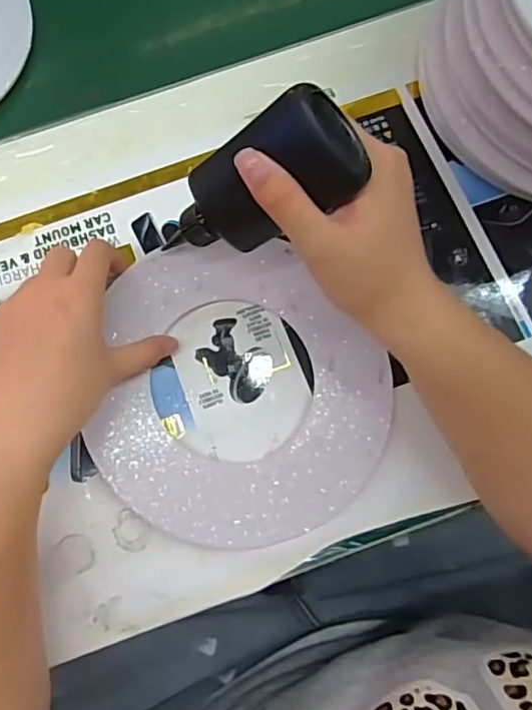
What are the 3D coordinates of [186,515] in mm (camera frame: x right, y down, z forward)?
(-51, 94, 354)

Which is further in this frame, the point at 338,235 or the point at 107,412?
the point at 107,412

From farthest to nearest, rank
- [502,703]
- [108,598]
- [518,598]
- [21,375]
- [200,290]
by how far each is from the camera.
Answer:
[518,598] > [200,290] > [108,598] > [502,703] > [21,375]

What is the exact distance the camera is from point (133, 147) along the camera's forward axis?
39.4 centimetres

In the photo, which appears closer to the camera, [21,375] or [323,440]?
[21,375]

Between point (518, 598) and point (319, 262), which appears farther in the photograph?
point (518, 598)

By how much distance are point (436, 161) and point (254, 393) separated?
0.210 meters

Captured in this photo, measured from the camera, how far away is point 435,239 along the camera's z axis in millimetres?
412

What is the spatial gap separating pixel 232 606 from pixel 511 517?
26.1 cm

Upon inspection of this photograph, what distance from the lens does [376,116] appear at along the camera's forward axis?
427 millimetres

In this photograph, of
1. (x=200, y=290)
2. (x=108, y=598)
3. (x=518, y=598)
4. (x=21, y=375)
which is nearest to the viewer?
(x=21, y=375)

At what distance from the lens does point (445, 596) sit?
525mm

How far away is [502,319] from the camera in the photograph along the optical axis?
413 mm

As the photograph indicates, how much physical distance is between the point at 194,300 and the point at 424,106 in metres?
0.221

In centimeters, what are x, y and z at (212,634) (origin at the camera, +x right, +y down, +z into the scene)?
(-5.1, 23.2, 51.3)

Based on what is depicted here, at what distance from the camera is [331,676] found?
0.373 metres

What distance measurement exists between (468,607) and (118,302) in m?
0.373

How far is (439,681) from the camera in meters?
0.337

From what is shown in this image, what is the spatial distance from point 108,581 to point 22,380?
0.146 meters

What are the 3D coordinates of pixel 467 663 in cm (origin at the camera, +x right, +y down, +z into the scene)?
(9.9, 15.7, 34.2)

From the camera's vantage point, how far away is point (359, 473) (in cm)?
36.9

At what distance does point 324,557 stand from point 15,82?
1.284 feet

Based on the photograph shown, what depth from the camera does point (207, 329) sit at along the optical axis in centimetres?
38.2
